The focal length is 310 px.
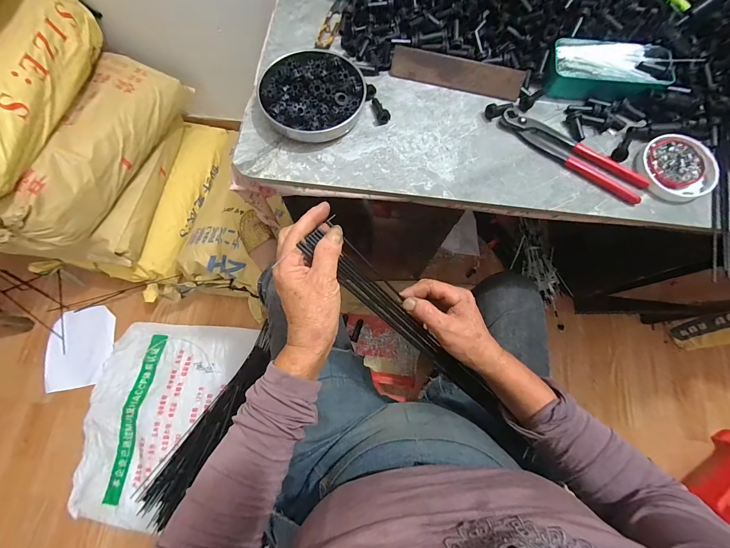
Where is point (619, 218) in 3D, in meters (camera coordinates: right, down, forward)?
(0.322, -0.070, 0.398)

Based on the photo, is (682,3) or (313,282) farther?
(682,3)

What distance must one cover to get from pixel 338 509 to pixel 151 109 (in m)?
1.15

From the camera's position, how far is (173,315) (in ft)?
3.79

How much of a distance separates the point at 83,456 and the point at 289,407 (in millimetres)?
1223

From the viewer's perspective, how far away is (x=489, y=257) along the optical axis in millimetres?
1225

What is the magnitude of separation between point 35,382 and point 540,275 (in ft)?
6.18

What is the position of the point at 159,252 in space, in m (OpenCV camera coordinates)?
(-0.699, -0.074, 1.067)

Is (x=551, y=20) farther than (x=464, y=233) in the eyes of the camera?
No

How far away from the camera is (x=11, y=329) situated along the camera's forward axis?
1158mm

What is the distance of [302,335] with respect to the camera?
0.29 meters

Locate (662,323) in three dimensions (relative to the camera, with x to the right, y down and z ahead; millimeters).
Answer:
(1131, 187, 1197)

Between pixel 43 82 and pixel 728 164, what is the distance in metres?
1.30

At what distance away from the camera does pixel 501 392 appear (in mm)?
365

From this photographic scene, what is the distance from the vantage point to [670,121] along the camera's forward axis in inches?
16.84

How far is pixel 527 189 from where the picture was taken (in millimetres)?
410

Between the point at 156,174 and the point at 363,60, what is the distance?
0.91m

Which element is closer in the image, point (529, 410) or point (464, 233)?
point (529, 410)

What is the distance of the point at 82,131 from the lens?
823 millimetres

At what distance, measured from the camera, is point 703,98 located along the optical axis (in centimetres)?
43.3

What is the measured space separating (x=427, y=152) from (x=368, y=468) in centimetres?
39.4

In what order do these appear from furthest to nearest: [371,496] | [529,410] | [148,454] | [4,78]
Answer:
1. [148,454]
2. [4,78]
3. [529,410]
4. [371,496]

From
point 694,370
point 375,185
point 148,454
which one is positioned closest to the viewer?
point 375,185
